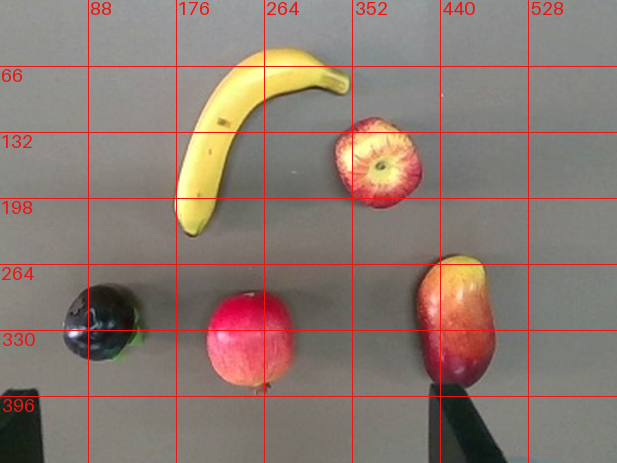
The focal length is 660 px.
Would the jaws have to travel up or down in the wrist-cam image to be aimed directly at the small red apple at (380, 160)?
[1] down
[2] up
[2] up
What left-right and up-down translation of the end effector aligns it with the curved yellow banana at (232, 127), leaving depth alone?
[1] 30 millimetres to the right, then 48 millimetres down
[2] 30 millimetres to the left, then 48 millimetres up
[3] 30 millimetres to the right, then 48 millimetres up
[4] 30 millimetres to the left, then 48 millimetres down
[2] 30 millimetres to the left, then 48 millimetres up
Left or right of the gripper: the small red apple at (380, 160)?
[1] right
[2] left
[1] right
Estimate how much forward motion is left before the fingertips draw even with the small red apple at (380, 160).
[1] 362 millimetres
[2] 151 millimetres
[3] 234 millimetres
[1] 362 millimetres
